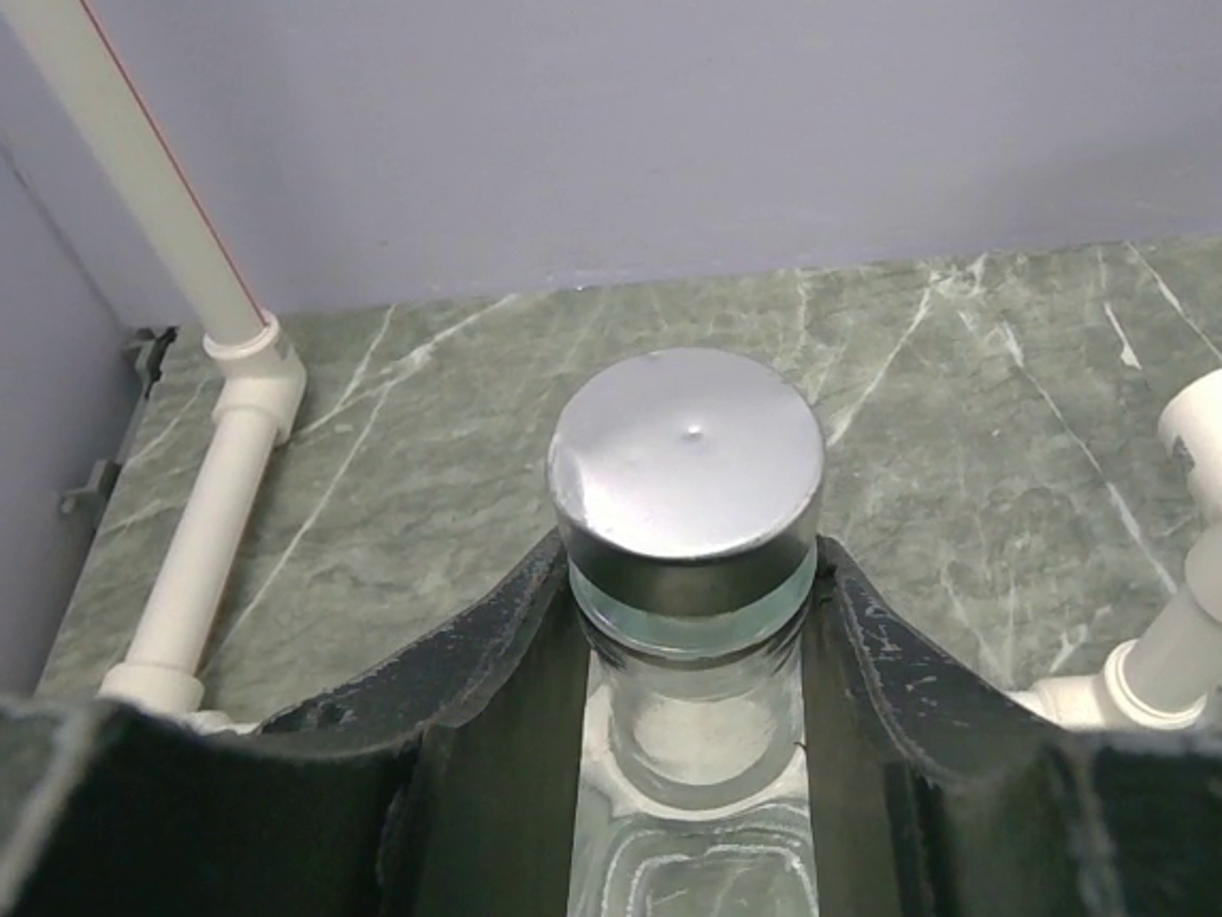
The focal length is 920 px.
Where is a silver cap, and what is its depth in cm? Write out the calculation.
Position in the image: (687, 440)
Edge pixels: (546, 465), (817, 498)
Span in the image = sqrt((817 - 546)^2 + (498 - 465)^2) = 273 px
Real span ≈ 3.2 cm
Depth = focal length * real span / span in the image = 920 * 3.2 / 273 = 10.8 cm
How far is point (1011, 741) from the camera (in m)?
0.070
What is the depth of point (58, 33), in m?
0.305
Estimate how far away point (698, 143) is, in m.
0.462
